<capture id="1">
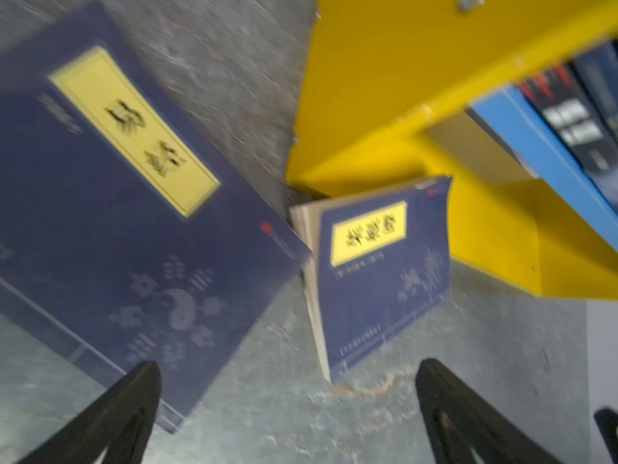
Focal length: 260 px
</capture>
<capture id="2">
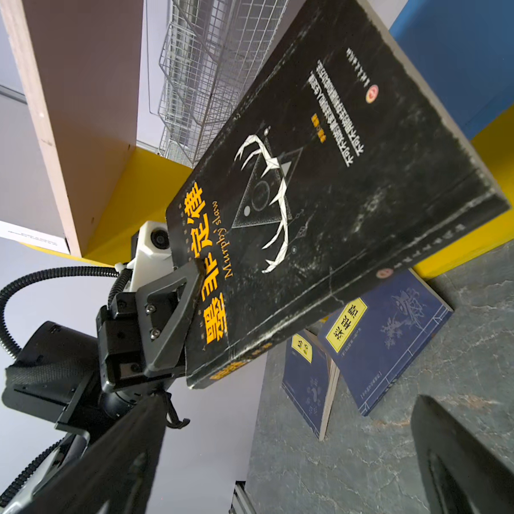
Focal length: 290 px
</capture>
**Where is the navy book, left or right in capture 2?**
right

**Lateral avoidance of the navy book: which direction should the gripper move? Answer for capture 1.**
right

